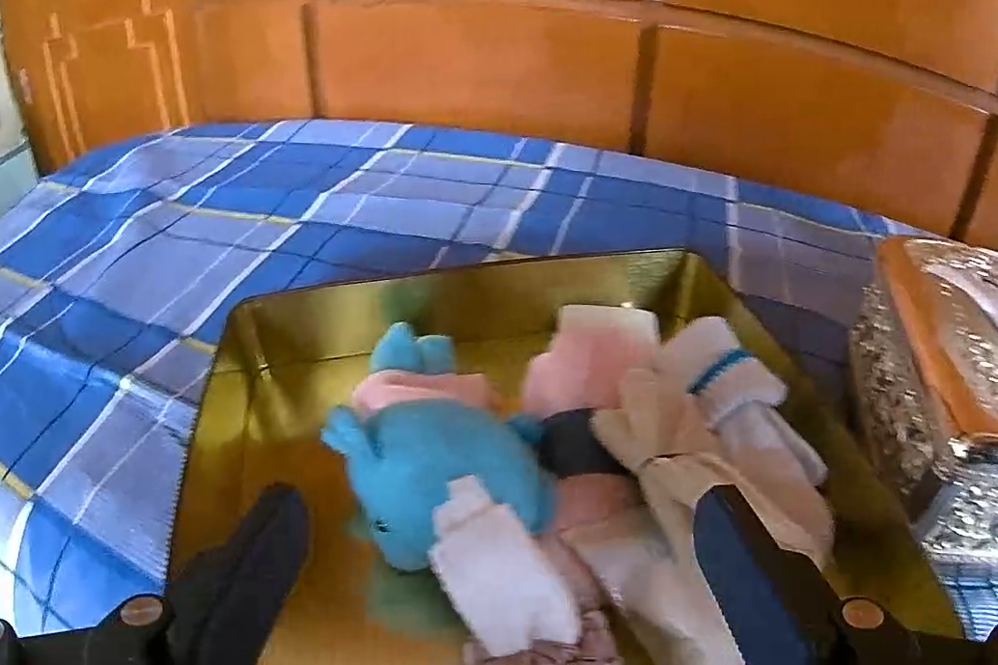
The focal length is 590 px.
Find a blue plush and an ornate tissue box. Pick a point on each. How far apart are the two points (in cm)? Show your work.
Blue plush: pixel (405, 453), depth: about 19.7 cm
Ornate tissue box: pixel (968, 430), depth: about 17.6 cm
Difference in the image plane: about 21.4 cm
Depth difference = 19.7 - 17.6 = 2.1 cm
Total distance = sqrt(difference in the image plane^2 + depth difference^2) = sqrt(21.4^2 + 2.1^2) = 21.5 cm
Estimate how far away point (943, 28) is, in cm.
39.7
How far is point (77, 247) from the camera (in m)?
0.45
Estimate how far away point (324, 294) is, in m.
0.32
